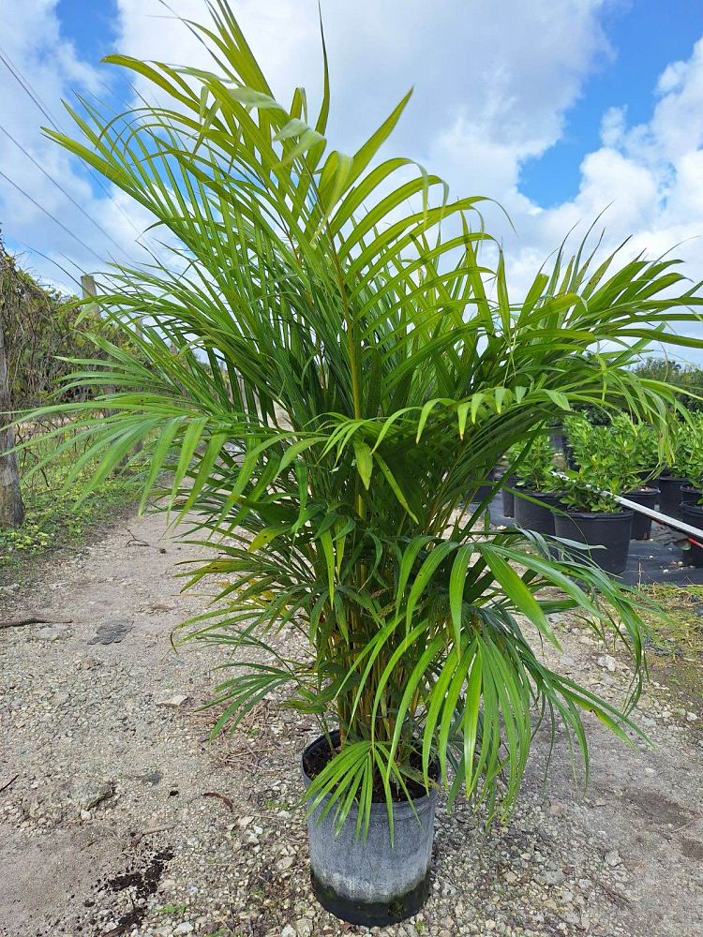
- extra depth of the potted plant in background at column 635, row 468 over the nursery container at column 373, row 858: 7 feet
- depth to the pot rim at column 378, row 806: 5 feet
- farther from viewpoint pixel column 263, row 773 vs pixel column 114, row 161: pixel column 263, row 773
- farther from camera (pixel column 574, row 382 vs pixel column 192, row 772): pixel column 192, row 772
